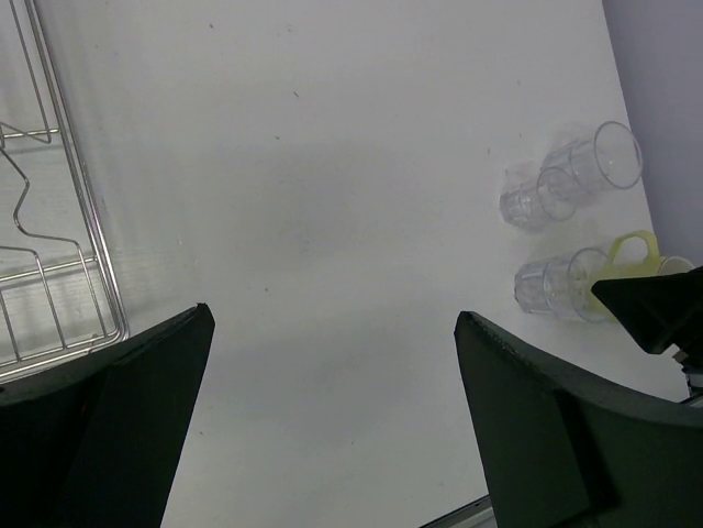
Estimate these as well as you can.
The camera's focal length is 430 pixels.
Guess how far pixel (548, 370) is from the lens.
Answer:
About 9.2 cm.
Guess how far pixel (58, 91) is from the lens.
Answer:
About 37.1 cm.
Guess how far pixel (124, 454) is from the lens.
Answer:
About 9.5 cm.
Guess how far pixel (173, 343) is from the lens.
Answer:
About 11.9 cm.
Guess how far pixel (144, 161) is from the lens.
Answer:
About 39.2 cm.
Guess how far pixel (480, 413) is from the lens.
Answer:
About 12.2 cm.
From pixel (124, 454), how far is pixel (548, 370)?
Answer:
About 9.5 cm.
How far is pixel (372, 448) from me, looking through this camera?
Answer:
About 44.5 cm.
